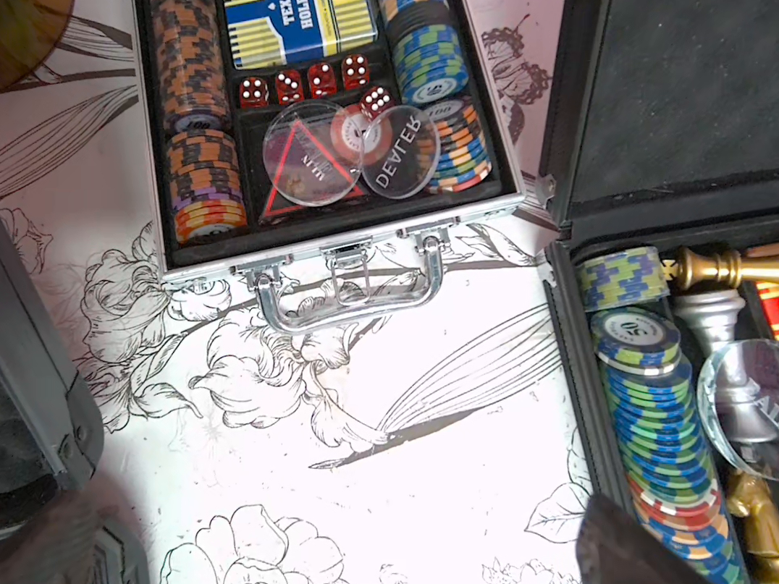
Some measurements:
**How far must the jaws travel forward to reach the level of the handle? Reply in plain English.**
Roughly 6.6 inches ahead of the tips.

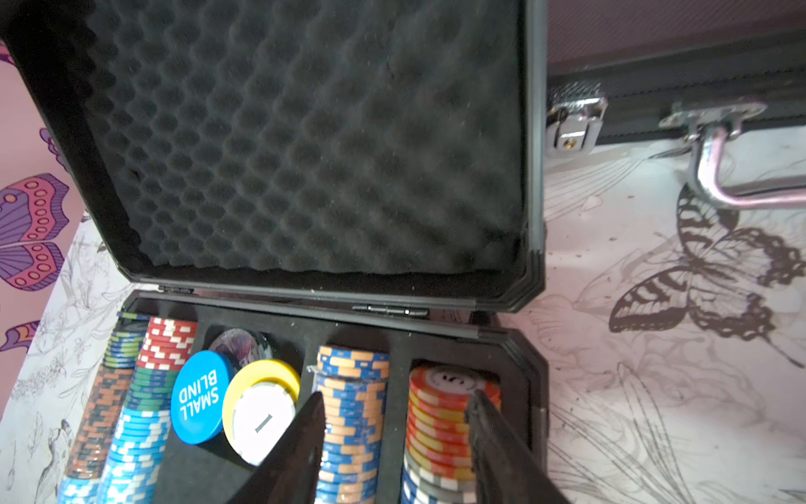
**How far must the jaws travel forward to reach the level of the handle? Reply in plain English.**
Roughly 3.0 inches ahead of the tips.

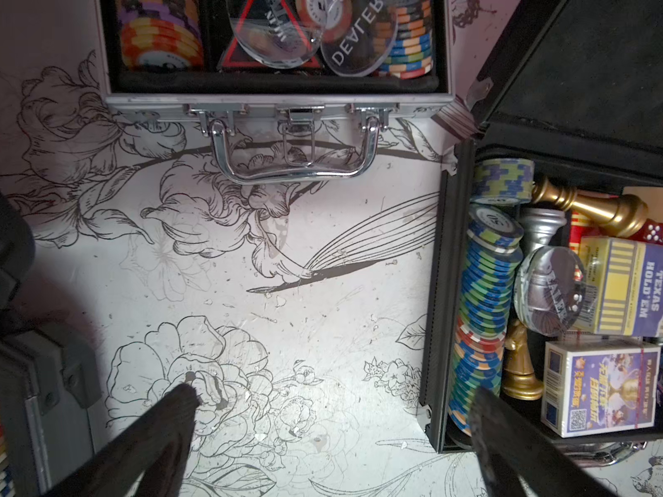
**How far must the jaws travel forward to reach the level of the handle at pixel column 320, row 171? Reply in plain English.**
Roughly 4.9 inches ahead of the tips.

